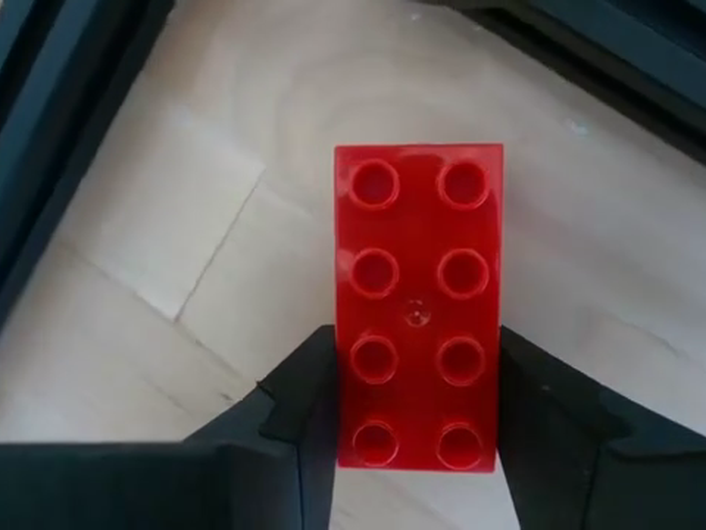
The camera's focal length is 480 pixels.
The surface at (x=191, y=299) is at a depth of 11.7 centimetres.
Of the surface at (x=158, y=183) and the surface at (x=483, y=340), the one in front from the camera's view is the surface at (x=483, y=340).
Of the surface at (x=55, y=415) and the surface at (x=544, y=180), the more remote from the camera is the surface at (x=55, y=415).
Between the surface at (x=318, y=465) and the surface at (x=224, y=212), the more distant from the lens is the surface at (x=224, y=212).
